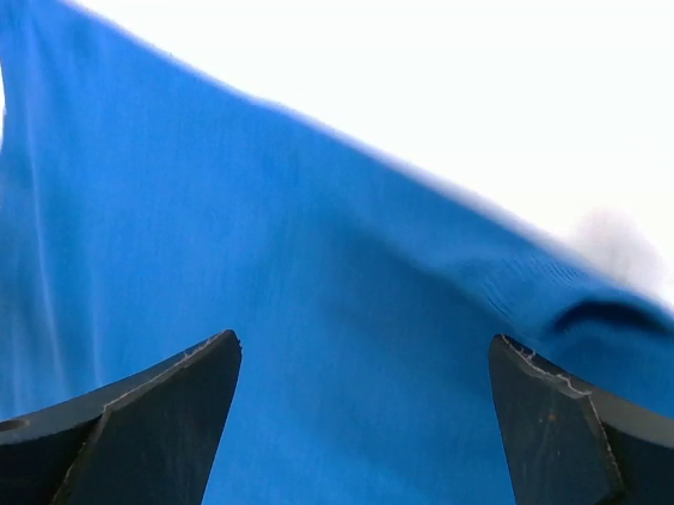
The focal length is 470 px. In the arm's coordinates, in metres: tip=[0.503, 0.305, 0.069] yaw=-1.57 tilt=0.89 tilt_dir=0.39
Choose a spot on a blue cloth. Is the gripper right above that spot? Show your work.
Blue cloth: at (176, 211)
Going straight down, the gripper lands at: (412, 326)
Error right in the picture ≈ -0.127 m
Error up in the picture ≈ 0.049 m
Picture right, in the arm's axes = (cos(yaw), sin(yaw)) = (cos(-1.57), sin(-1.57)) = (0.001, -1.000)
Picture up, in the arm's axes = (-sin(yaw), cos(yaw)) = (1.000, 0.001)
Move = error right · picture right + error up · picture up = -0.127 · (0.001, -1.000) + 0.049 · (1.000, 0.001) = (0.049, 0.127) m
Target = tip + move = (0.503, 0.305) + (0.049, 0.127) = (0.552, 0.432) m
Length of the move = √(0.049² + 0.127²) = 0.136 m
Lined up (within 0.02 m)? 0.136 ≥ 0.02, so no
